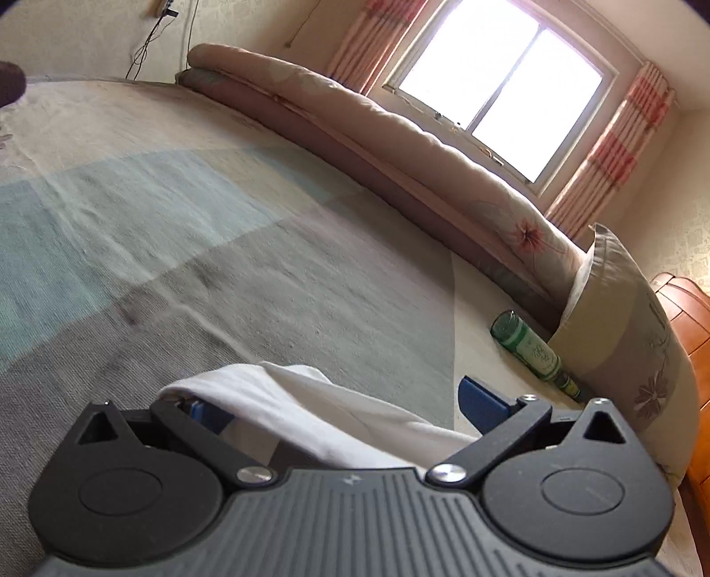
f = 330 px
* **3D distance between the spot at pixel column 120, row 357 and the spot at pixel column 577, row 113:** 2958 millimeters
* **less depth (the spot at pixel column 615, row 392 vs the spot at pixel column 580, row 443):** The spot at pixel column 580, row 443
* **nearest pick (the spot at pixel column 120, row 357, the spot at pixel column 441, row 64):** The spot at pixel column 120, row 357
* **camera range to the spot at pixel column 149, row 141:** 338 millimeters
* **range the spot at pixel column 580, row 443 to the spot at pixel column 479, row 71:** 2769 millimeters
